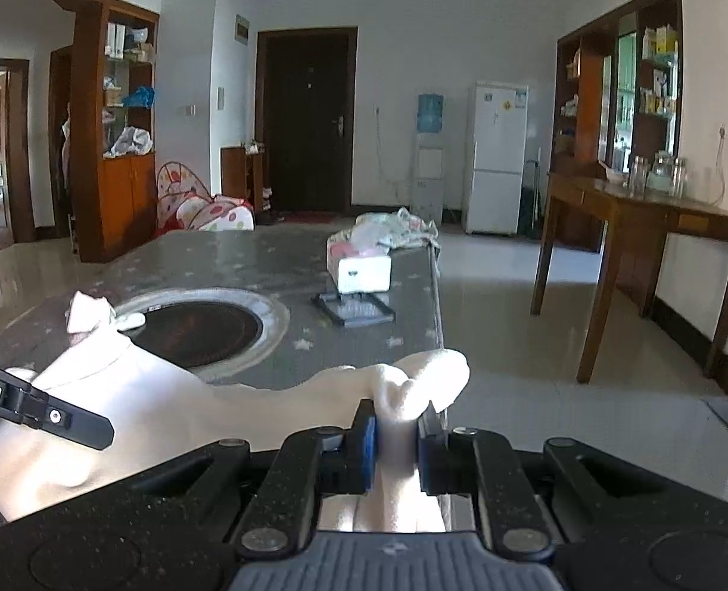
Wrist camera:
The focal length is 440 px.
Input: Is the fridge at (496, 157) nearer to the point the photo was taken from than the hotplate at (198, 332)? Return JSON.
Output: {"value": false}
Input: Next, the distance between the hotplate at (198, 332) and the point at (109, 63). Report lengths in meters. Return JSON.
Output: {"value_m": 3.52}
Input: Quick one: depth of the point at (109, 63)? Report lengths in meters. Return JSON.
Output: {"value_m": 2.82}
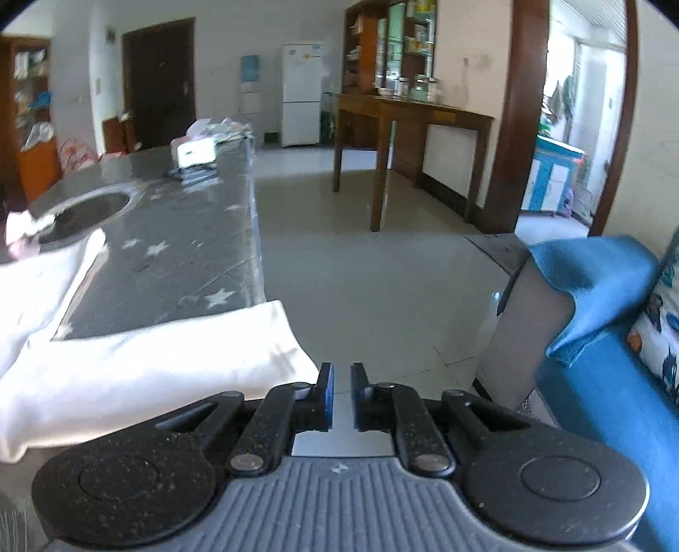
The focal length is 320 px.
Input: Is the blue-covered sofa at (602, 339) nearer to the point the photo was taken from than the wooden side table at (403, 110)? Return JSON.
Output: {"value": true}
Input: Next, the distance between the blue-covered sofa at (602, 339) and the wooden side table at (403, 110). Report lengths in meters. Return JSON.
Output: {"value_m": 1.41}
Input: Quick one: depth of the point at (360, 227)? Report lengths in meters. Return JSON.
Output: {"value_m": 1.90}
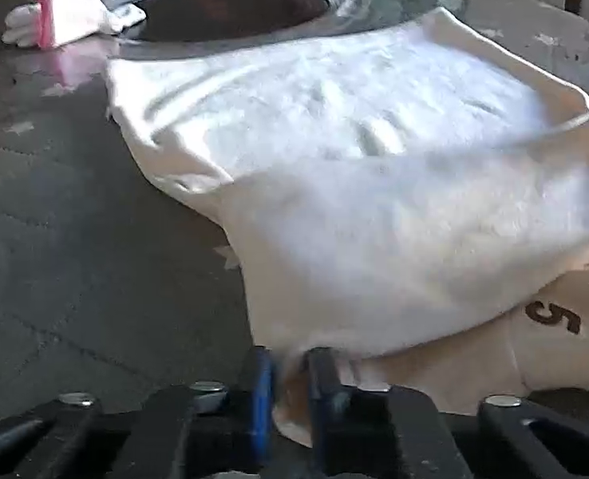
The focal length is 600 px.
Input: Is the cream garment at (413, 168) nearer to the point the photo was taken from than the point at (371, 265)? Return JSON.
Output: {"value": false}
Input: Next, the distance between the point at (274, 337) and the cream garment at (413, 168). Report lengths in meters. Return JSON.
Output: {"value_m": 0.11}
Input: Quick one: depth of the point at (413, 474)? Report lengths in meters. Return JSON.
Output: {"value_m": 0.07}
